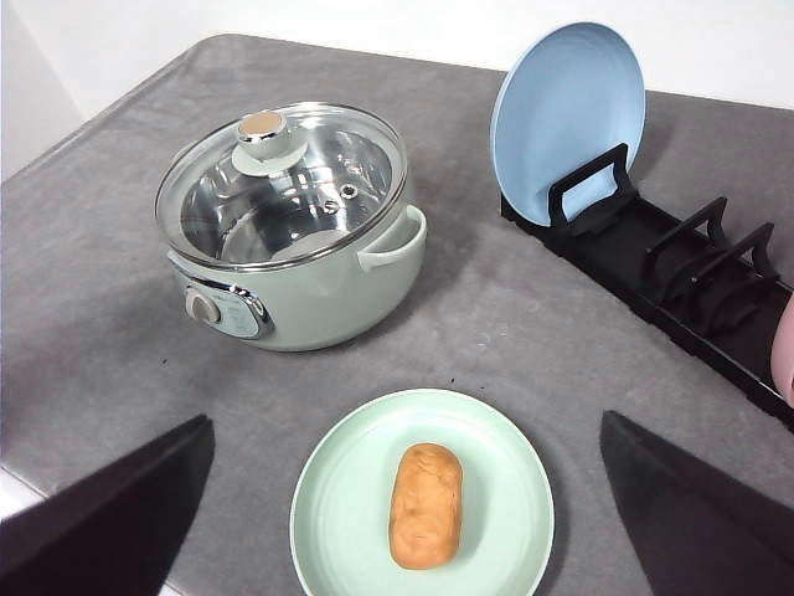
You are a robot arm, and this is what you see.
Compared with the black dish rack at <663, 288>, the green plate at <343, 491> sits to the left in the photo.
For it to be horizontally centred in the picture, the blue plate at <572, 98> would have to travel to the left.
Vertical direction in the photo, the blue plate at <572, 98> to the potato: down.
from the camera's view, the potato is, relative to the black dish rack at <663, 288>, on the left.
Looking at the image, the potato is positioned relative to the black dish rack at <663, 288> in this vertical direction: down.
